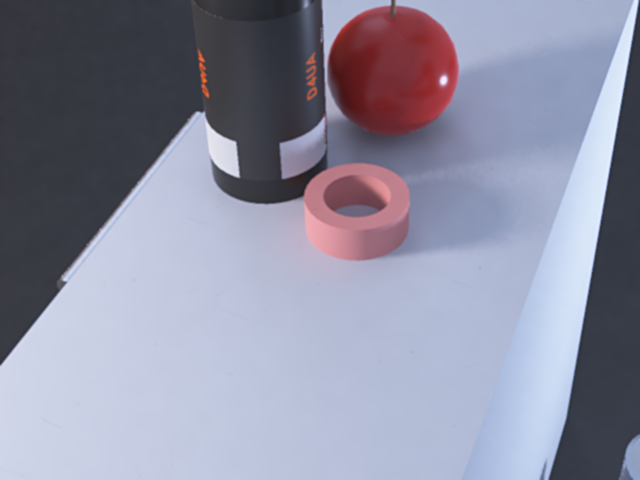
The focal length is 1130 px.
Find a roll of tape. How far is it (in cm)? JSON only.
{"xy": [357, 231], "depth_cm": 51.6}
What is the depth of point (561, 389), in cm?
86.5
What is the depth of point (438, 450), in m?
0.444
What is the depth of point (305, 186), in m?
0.562
